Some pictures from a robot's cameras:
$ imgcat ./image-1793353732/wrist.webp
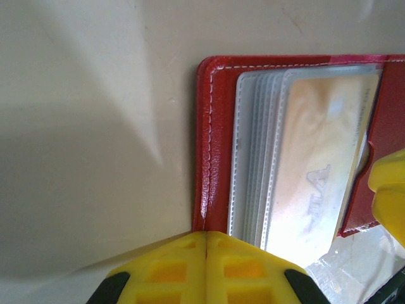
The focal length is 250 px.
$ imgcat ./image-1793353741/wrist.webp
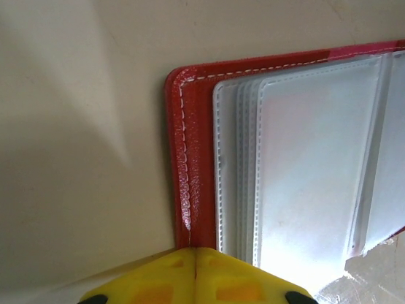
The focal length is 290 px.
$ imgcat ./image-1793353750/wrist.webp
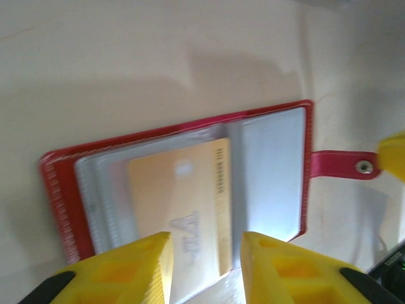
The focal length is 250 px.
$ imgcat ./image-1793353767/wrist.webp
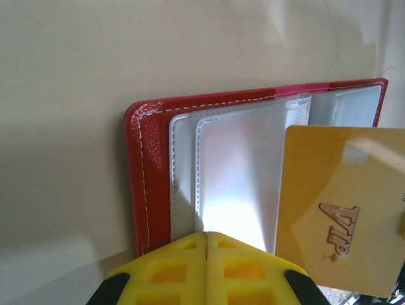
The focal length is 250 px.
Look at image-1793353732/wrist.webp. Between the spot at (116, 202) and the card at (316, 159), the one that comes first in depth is the spot at (116, 202).
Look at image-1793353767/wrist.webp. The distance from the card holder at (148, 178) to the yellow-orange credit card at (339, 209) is 81 millimetres.
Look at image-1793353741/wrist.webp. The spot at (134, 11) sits 63 millimetres from the camera.
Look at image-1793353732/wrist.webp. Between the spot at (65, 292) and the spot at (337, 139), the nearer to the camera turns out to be the spot at (65, 292).
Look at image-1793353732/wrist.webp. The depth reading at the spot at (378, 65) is 112 millimetres.
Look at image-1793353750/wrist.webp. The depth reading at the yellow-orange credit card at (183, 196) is 123 millimetres.
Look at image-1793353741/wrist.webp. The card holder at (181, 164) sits 76 millimetres from the camera.
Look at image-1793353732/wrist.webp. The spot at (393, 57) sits 117 millimetres from the camera.
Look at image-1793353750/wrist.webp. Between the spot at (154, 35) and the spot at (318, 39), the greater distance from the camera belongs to the spot at (318, 39).
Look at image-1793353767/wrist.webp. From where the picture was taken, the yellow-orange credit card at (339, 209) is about 104 millimetres away.
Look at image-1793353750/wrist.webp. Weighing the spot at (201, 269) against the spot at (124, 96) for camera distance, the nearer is the spot at (124, 96).
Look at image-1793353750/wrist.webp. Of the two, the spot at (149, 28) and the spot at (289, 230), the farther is the spot at (289, 230).
